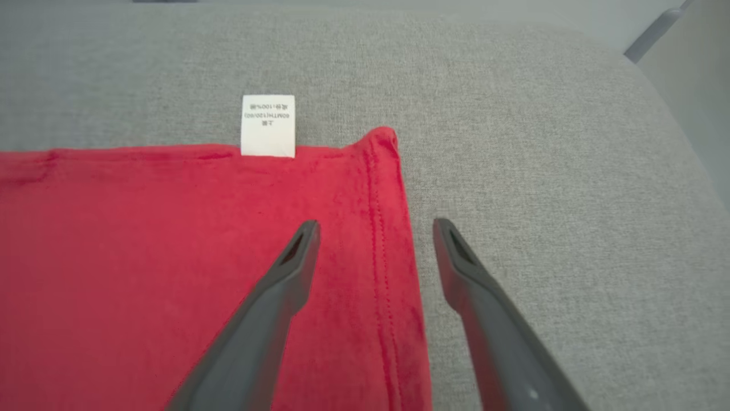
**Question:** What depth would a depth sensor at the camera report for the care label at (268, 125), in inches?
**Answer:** Maybe 5.6 inches.

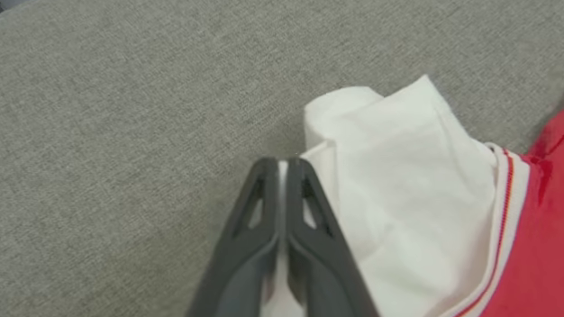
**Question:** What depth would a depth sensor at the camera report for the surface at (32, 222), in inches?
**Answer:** Maybe 6.2 inches.

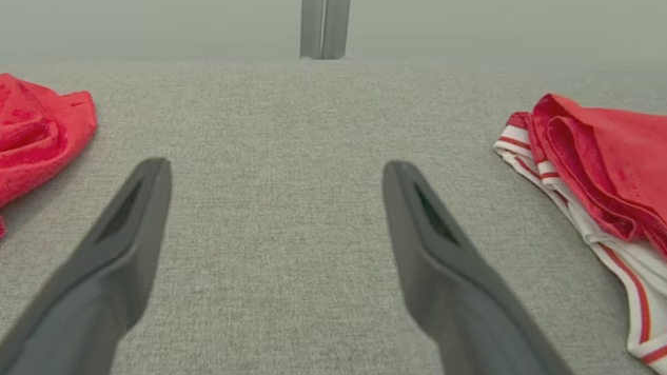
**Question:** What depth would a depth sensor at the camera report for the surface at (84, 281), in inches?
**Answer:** Maybe 2.8 inches.

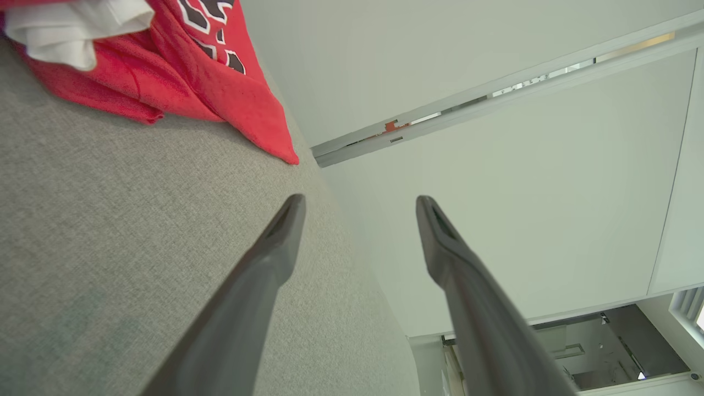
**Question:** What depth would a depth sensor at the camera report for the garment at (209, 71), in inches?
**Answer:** Maybe 6.9 inches.

